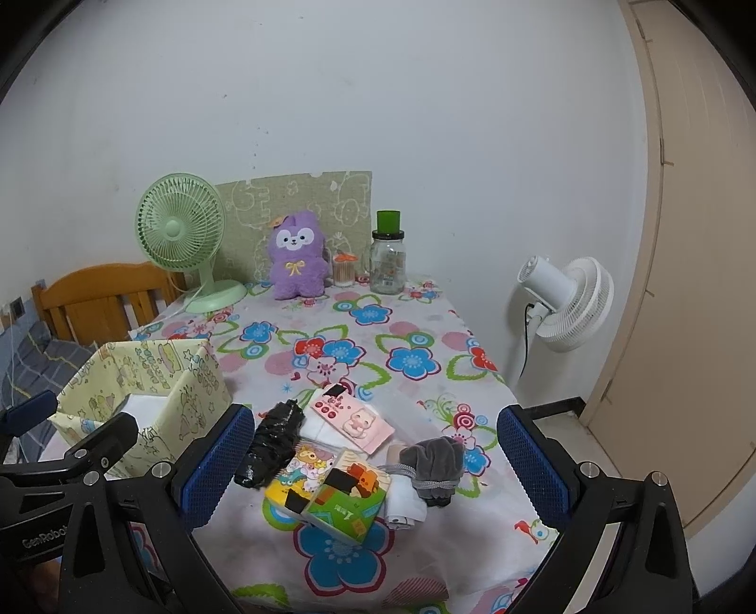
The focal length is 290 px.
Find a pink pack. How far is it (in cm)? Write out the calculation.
Location: (347, 414)
Edges: (339, 432), (363, 403)
Size in the image = sqrt((363 - 339)^2 + (432 - 403)^2) = 38 px
Physical size ≈ 4.0 cm
Distance from the camera = focal length * physical size / size in the image = 290 * 4.0 / 38 = 30.5 cm
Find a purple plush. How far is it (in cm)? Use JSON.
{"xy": [295, 243], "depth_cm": 63.9}
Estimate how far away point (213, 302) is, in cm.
61.0
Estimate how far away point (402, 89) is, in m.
0.563
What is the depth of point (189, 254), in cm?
50.6
